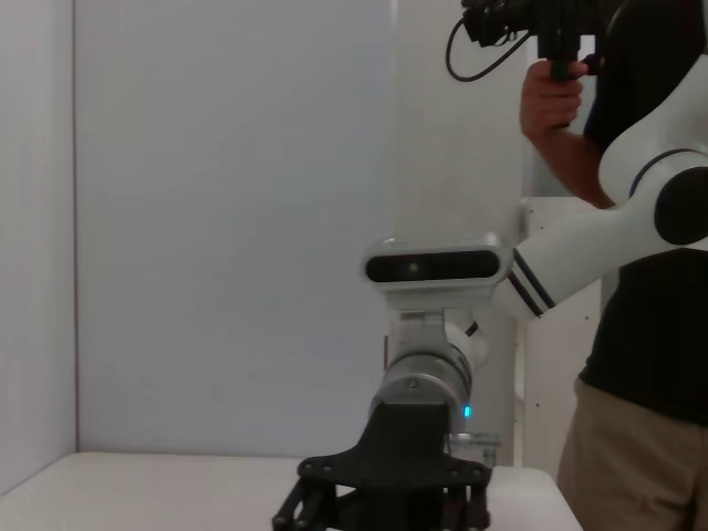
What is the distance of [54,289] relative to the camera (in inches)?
30.92

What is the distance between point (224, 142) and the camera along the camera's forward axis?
2.651 feet

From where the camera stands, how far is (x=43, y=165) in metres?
0.759

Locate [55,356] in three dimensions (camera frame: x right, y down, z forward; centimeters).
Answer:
(-33.8, 10.2, 79.0)

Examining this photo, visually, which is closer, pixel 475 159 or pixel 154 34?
pixel 154 34

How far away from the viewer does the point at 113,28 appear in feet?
2.663

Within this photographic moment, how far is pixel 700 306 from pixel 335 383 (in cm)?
44.5

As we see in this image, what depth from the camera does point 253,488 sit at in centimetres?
73.3

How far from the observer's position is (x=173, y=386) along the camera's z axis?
826mm

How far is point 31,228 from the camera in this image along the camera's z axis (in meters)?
0.737

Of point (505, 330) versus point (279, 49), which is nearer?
point (279, 49)

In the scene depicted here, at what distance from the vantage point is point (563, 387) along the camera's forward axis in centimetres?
170.8

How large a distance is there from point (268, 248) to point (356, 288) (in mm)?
117

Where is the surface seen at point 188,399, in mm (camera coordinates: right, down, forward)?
(-193, 160, 826)

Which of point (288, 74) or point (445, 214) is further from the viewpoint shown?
point (445, 214)

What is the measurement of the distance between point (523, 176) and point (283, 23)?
43.67 inches

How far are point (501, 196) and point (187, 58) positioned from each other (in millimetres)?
1089

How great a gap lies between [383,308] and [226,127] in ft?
0.939

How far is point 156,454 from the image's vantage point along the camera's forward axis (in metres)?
0.831

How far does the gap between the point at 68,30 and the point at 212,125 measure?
0.205 meters

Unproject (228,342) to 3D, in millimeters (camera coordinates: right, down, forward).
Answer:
(-144, 90, 819)
